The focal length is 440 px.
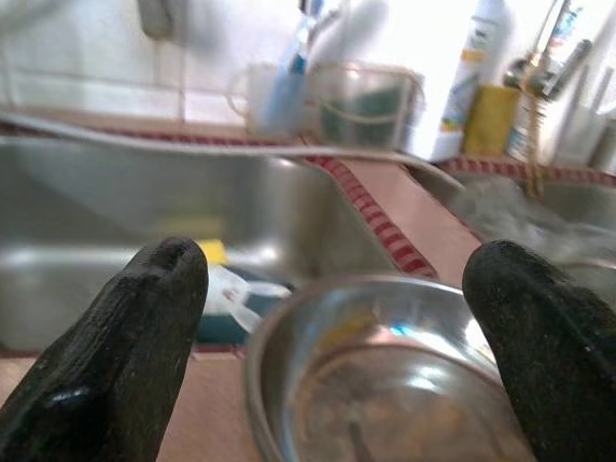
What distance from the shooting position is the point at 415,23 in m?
0.50

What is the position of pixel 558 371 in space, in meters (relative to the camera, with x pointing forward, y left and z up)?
(0.071, -0.041, -0.023)

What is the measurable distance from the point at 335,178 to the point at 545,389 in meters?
0.39

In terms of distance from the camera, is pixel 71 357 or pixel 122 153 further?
pixel 122 153

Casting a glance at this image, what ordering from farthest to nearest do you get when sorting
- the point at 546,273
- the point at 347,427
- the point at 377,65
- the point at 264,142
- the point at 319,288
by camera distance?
1. the point at 377,65
2. the point at 264,142
3. the point at 319,288
4. the point at 347,427
5. the point at 546,273

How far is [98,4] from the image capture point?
0.47 meters

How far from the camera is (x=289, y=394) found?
0.540ft

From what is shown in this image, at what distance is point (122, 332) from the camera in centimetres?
6.4

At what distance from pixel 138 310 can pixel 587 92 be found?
2.483ft

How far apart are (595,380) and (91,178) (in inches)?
19.35

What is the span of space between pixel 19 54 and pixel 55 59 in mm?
35

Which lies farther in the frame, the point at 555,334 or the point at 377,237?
the point at 377,237

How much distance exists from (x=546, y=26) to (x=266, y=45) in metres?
0.37

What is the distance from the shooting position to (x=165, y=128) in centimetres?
50.0

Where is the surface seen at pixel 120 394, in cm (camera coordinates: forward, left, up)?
(6.0, 2.6, -2.3)

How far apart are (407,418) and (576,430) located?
0.12 meters

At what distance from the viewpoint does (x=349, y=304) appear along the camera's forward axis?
198mm

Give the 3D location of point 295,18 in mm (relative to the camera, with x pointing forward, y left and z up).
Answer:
(515, 15, 255)

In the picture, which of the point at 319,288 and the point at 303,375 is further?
the point at 319,288

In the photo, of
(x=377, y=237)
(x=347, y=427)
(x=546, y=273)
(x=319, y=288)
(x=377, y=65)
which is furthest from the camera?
(x=377, y=65)

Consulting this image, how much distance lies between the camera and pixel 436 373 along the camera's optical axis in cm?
19.6

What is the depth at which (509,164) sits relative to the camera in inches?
23.62

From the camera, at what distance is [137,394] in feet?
0.22
